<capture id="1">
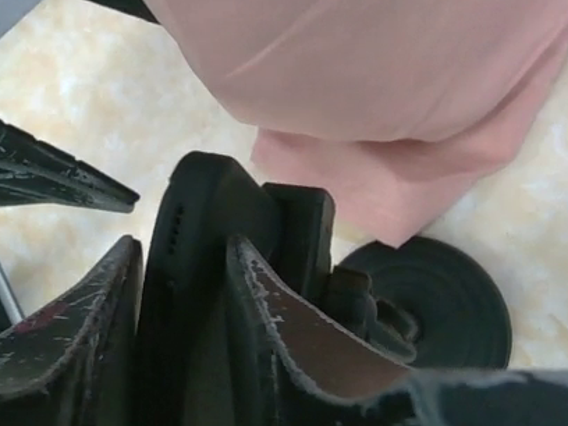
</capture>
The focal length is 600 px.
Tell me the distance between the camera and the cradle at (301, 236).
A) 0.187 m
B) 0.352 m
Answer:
A)
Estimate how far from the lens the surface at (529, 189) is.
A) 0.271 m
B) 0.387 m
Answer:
B)
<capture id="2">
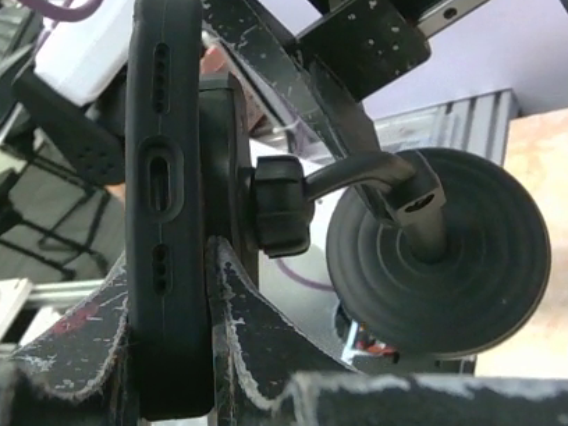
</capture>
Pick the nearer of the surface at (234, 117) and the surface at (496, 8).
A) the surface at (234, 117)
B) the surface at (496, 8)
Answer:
A)
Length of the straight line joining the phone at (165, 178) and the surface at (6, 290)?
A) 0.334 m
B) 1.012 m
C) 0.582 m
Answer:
B)
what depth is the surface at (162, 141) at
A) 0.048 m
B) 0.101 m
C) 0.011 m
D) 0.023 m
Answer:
B)
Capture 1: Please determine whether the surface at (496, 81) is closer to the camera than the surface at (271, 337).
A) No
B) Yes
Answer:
A)
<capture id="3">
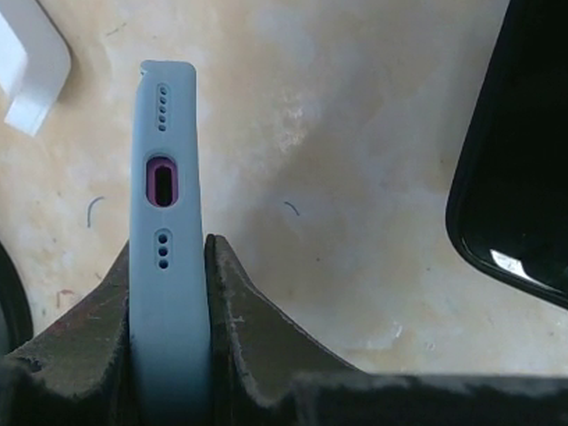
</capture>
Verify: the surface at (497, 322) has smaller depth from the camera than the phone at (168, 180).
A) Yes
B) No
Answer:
B)
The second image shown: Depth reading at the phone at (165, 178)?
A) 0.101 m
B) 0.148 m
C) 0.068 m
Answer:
A)
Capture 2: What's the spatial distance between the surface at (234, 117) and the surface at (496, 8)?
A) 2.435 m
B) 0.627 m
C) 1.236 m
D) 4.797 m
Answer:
B)
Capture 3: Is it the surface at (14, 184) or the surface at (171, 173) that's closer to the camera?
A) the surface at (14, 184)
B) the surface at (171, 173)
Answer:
B)
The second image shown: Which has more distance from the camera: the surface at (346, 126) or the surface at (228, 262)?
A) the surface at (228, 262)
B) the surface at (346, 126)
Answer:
B)
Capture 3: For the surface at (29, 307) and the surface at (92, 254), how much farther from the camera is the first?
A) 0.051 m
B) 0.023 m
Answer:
A)
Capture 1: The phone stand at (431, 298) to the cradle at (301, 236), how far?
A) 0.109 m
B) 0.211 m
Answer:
B)
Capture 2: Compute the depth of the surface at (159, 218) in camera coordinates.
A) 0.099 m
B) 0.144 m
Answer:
A)
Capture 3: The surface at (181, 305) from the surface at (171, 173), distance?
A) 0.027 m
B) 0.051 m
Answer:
A)
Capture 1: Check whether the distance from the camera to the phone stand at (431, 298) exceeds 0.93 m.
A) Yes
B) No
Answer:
B)
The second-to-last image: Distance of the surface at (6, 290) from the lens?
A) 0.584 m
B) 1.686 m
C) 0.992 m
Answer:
C)
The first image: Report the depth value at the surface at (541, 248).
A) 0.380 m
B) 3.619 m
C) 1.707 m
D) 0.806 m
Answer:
A)
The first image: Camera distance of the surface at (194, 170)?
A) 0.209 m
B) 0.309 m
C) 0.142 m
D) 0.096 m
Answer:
C)
